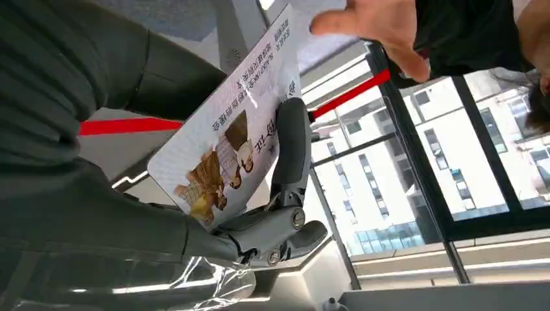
- camera range to the spot at pixel [93, 129] (meters): 0.78
- camera distance difference the spot at pixel [309, 82] vs the spot at pixel [250, 37] (meters): 2.04
- measured distance the spot at pixel [187, 21] to the spot at pixel [246, 36] (meters): 0.64
- camera depth of the spot at pixel [187, 21] (meters): 1.72
- farthest of the spot at pixel [420, 168] and the spot at pixel [246, 36]: spot at pixel [420, 168]
- the spot at pixel [313, 77] depth (from camera) (meters): 3.34
